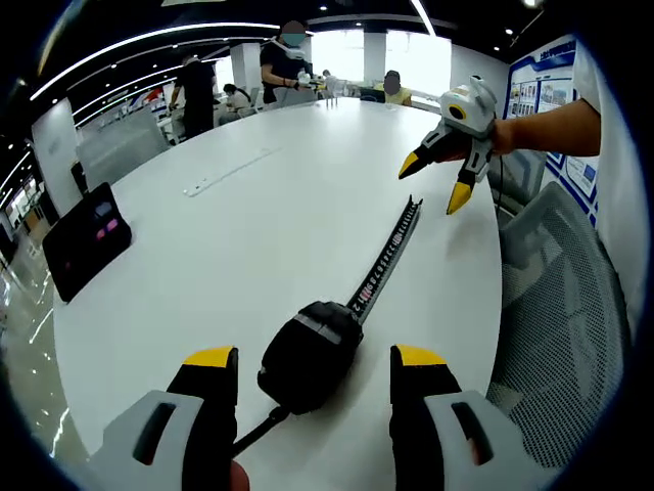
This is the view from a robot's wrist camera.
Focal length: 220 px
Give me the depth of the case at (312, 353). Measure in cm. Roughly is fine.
11

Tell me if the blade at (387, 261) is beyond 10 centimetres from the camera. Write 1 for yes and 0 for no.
1

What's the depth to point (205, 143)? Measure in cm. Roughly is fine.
72

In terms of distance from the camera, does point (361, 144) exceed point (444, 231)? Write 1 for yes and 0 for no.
1

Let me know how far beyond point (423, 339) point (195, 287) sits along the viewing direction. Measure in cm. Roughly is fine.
5

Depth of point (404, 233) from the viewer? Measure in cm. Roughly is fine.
30

